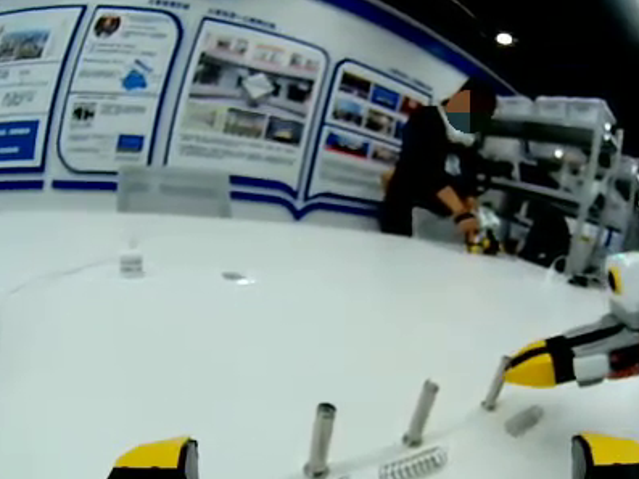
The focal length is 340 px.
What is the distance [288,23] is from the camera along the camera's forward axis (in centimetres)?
205.9

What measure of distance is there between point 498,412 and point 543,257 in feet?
6.75

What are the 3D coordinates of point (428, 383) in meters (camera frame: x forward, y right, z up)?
(0.218, 0.076, -0.102)

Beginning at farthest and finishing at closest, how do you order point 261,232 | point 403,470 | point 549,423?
1. point 261,232
2. point 549,423
3. point 403,470

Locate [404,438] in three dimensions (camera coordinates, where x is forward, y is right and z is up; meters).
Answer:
(0.229, 0.063, -0.156)

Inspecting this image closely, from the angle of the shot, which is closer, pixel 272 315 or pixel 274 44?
pixel 272 315

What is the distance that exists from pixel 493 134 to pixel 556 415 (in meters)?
3.23

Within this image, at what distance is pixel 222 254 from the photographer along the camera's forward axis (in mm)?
680

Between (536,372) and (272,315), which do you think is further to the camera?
(272,315)

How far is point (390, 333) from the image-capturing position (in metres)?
0.44

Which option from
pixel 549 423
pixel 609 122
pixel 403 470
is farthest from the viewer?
pixel 609 122

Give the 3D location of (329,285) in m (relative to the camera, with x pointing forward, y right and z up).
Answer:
(0.599, 0.017, -0.081)

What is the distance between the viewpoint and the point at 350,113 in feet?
8.09

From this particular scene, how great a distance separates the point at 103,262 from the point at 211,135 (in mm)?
1759

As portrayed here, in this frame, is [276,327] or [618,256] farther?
[276,327]

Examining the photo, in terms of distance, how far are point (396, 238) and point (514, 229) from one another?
1.50 metres

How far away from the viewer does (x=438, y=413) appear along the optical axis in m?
0.27

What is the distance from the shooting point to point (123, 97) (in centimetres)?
173.5

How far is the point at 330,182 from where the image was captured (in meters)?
2.56

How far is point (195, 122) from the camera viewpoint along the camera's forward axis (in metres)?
2.01

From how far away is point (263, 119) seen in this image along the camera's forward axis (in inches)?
86.64

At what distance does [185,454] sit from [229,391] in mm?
194

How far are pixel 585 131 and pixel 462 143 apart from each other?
4.029 ft
